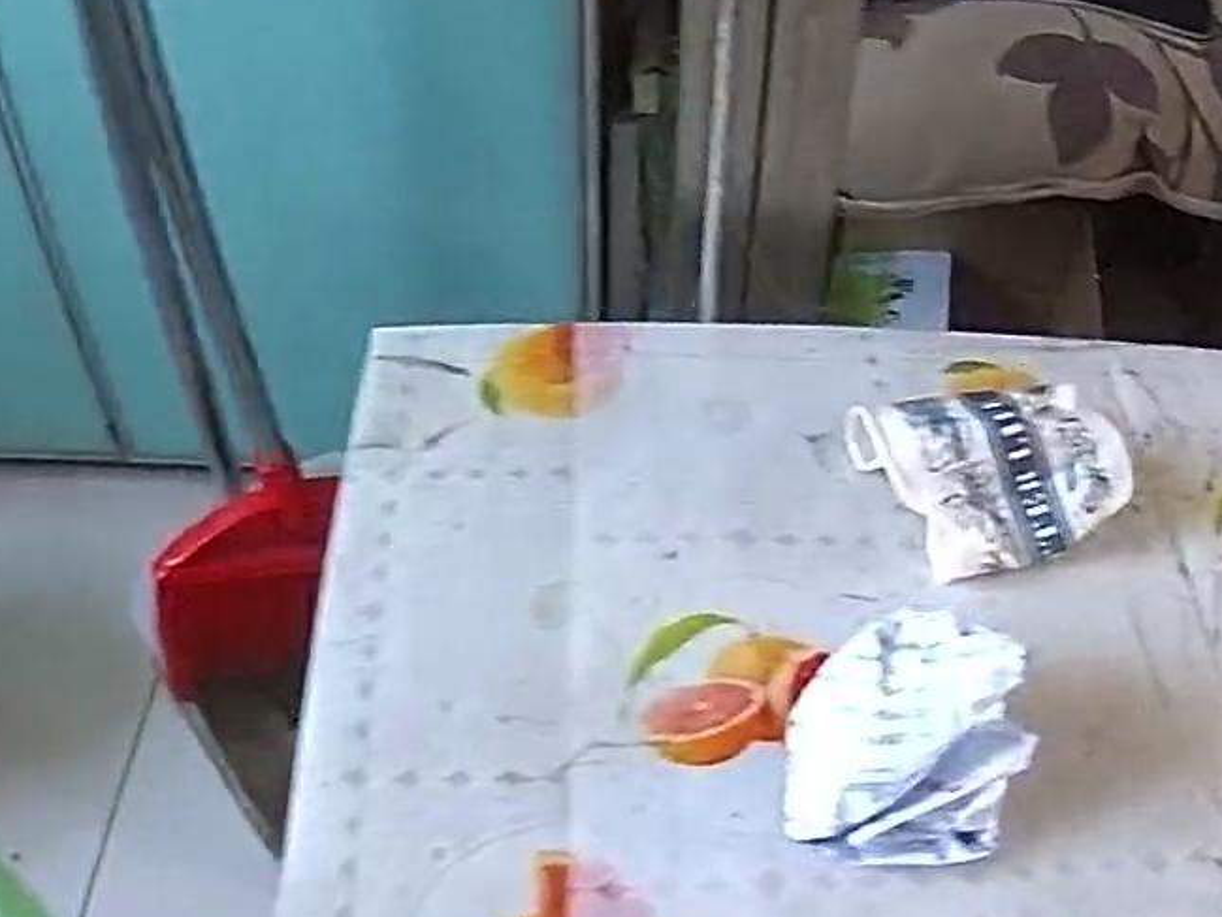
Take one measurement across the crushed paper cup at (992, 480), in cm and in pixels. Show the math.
True span ≈ 6.3 cm
Opposite edges: (978, 390), (1006, 570)
Span in pixels = √((1006 − 978)² + (570 − 390)²) = 182 px
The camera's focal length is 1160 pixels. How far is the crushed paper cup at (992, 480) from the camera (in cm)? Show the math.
Depth = focal length × true span ÷ span in pixels = 1160 × 6.3 ÷ 182 = 40.2 cm
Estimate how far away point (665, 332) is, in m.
0.460
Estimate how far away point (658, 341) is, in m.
0.456
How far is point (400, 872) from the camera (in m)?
0.323
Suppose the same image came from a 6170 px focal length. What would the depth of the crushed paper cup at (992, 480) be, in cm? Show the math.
Depth = focal length × true span ÷ span in pixels = 6170 × 6.3 ÷ 182 = 213.6 cm
